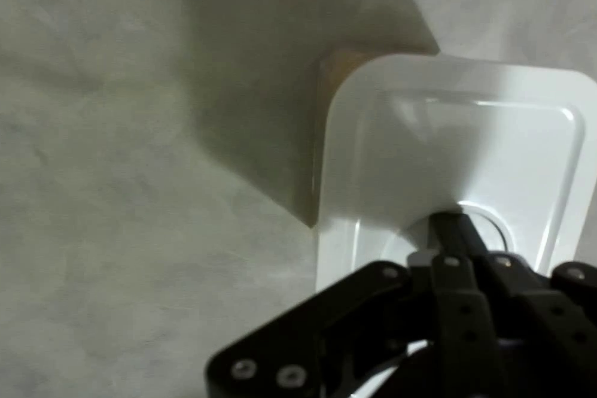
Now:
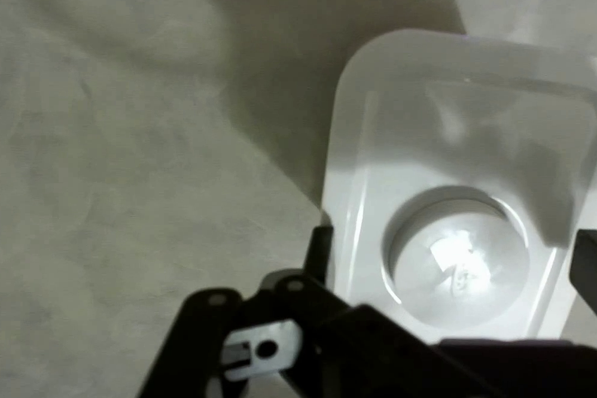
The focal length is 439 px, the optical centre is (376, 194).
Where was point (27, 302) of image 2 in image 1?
[20, 369]
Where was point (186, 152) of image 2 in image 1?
[153, 198]
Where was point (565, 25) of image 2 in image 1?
[503, 17]
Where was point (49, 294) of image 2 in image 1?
[41, 357]
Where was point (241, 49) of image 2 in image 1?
[189, 90]
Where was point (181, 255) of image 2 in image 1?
[167, 298]
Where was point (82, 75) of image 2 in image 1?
[33, 140]
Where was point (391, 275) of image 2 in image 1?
hidden
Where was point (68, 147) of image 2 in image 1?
[33, 213]
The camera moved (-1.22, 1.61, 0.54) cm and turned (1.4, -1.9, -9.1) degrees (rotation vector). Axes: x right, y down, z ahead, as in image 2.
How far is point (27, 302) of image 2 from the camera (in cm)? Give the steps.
Match in image 1: (20, 369)
Lens distortion: small
Without the rotation = (20, 369) rotated by (-1.4, 1.9, 9.1) degrees = (17, 320)
Disparity in y = 320 - 302 = 18 px
Pixels from centre = 320 - 194 = 126 px
Depth = (focal length * move down - pixels from centre * move ahead) / disparity = (439 * 1.61 - 126 * 0.54) / 18 = (706.79 - 68.04) / 18 = 638.75 / 18 = 35.5 cm
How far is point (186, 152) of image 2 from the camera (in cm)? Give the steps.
Match in image 1: (153, 198)
Lens distortion: small
Without the rotation = (153, 198) rotated by (-1.4, 1.9, 9.1) degrees = (172, 175)
Disparity in y = 175 - 152 = 23 px
Pixels from centre = 175 - 194 = -19 px
Depth = (focal length * move down - pixels from centre * move ahead) / disparity = (439 * 1.61 - (-19) * 0.54) / 23 = (706.79 - (-10.26)) / 23 = 717.05 / 23 = 31.2 cm
